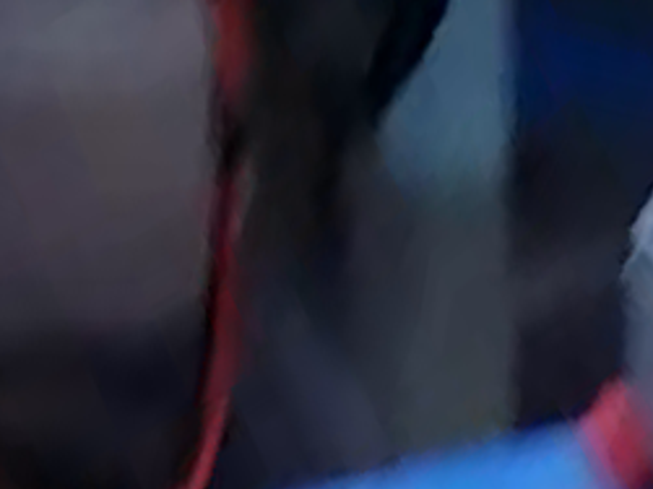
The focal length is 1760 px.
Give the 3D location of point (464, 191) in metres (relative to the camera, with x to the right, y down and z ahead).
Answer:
(0.113, -0.044, 1.449)

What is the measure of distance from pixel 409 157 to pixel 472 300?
199mm

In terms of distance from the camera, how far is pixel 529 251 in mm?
1540

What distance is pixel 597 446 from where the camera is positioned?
0.550 meters

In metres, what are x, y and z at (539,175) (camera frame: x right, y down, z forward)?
(0.181, -0.058, 1.491)

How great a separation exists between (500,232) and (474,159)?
98mm

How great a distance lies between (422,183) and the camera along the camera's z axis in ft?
4.611

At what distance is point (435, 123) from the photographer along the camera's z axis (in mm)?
1380

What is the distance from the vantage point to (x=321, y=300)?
4.766ft

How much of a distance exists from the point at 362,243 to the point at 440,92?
0.511 ft

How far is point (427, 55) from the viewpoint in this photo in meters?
1.314

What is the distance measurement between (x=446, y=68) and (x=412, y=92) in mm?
31

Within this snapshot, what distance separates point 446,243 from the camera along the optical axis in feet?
4.845

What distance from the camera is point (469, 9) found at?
1305 millimetres

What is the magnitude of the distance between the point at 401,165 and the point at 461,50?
10.7 centimetres

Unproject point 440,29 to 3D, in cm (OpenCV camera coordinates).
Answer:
(8.4, -15.8, 130.3)

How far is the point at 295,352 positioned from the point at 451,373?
0.598ft

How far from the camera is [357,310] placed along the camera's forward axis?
4.810 ft
